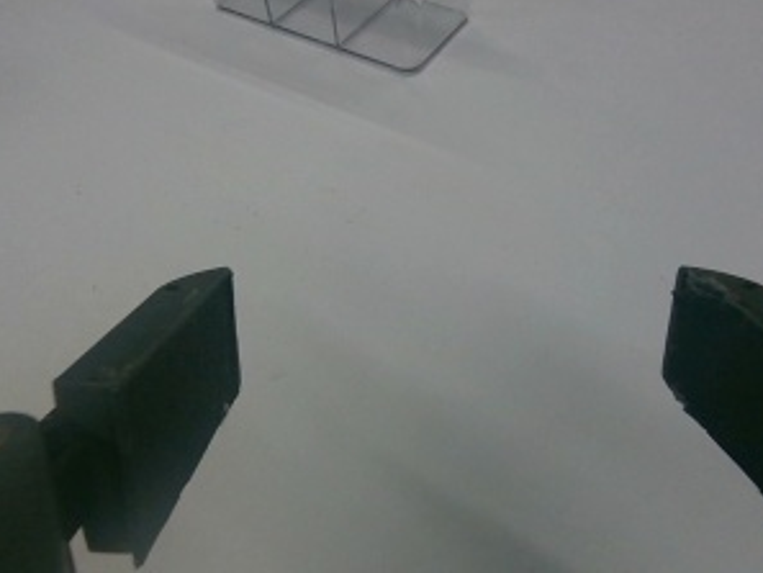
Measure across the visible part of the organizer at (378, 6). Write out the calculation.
Physical span ≈ 11.8 cm
Opposite edges: (237, 14), (466, 14)
Span in the image = 466 − 237 = 229 px
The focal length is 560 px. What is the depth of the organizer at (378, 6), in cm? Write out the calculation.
Distance from the camera = focal length × physical span / span in the image = 560 × 11.8 / 229 = 28.9 cm
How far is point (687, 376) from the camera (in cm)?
9.0
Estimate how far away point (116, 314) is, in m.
0.187
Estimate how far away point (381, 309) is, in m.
0.185
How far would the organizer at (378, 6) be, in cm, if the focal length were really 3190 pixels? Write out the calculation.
Distance from the camera = focal length × physical span / span in the image = 3190 × 11.8 / 229 = 164.4 cm
